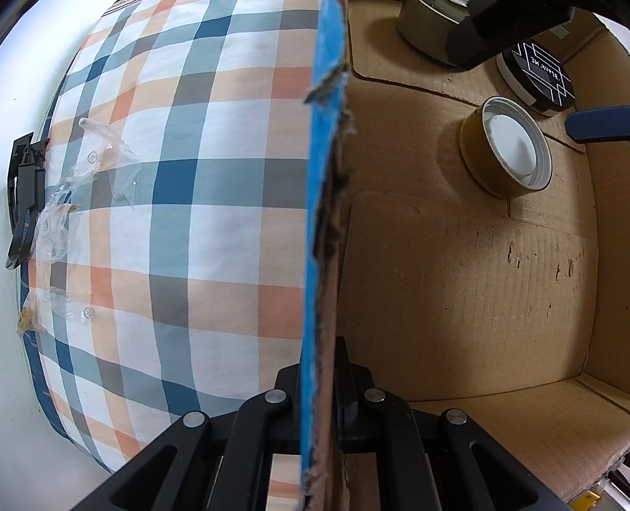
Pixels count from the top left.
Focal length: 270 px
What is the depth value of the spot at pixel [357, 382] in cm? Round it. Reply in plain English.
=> Somewhere near 9 cm.
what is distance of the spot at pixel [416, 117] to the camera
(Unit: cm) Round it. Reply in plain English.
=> It's about 14 cm away.
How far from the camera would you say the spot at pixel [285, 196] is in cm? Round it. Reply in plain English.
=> Estimated at 15 cm.
